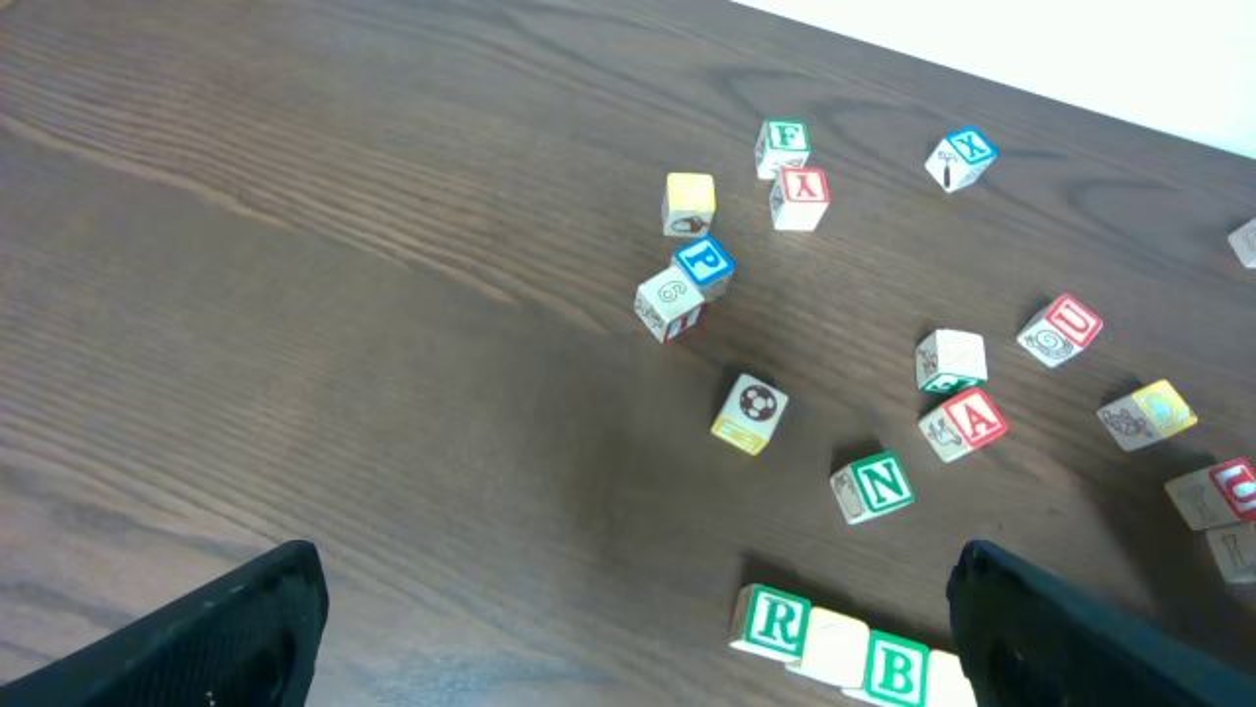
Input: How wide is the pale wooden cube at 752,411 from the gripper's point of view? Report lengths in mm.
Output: About 30 mm, judging by the image.
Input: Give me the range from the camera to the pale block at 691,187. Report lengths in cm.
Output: The camera is 41.9 cm from the pale block at 691,187.
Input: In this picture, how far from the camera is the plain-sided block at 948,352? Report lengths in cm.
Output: Roughly 38.3 cm.
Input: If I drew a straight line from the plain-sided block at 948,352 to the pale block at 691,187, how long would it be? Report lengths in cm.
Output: Straight line: 19.0 cm.
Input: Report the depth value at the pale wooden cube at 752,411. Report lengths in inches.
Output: Roughly 13.9 in.
